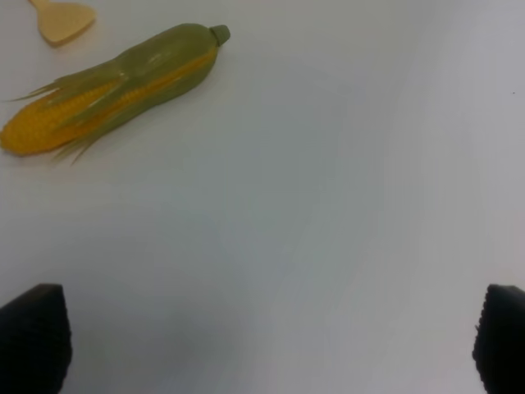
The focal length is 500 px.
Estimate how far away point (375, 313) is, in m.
0.358
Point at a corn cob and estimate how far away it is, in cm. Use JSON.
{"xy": [111, 86], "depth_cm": 39.6}
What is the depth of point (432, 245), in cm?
38.2
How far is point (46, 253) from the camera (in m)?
0.370
